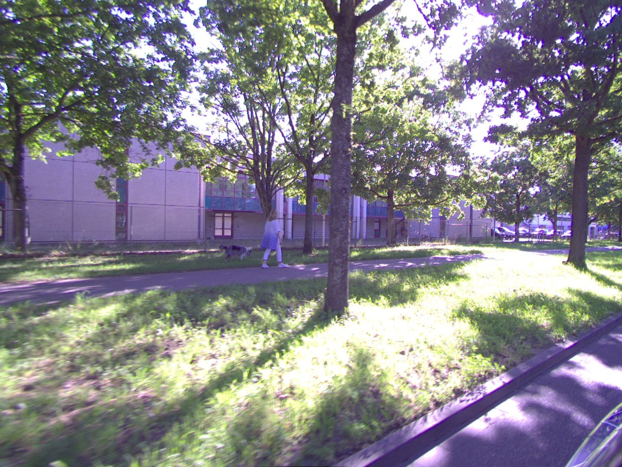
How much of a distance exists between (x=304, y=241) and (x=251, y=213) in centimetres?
731

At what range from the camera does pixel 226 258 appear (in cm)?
1268

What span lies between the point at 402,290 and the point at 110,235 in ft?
74.3

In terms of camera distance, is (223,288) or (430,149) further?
(430,149)

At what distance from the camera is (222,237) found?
3804 cm

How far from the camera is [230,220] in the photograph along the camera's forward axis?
126ft

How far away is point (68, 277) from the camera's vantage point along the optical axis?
26.6ft

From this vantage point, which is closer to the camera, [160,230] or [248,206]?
[160,230]

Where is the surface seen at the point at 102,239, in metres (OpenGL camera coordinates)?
(-13.56, -0.39, -24.79)

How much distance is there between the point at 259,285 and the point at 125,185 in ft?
70.4

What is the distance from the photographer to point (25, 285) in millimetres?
7150

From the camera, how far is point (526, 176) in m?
35.6

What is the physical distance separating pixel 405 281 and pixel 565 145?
40.3 feet

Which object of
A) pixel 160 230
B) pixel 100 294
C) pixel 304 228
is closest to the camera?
pixel 100 294

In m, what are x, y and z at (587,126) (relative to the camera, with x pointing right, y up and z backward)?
(8.55, 3.19, -12.05)

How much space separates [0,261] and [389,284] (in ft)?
34.0

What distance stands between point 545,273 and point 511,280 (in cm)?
201

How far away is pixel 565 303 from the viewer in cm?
694

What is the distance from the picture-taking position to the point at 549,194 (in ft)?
101

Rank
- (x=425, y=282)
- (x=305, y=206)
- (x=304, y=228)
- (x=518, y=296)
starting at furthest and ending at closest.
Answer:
1. (x=304, y=228)
2. (x=305, y=206)
3. (x=425, y=282)
4. (x=518, y=296)

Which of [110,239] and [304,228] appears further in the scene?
[304,228]

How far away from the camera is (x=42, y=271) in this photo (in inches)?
341

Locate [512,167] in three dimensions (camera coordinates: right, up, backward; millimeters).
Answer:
(20007, 6275, -38665)
